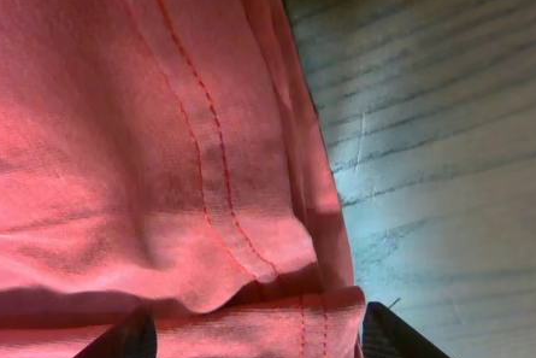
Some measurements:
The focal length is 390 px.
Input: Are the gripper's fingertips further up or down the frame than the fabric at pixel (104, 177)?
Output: down
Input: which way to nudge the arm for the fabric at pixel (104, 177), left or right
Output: left
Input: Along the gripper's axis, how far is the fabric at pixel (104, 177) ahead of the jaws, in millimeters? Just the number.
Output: 9
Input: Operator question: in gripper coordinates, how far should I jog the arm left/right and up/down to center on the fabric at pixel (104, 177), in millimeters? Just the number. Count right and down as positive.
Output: [-34, -38]
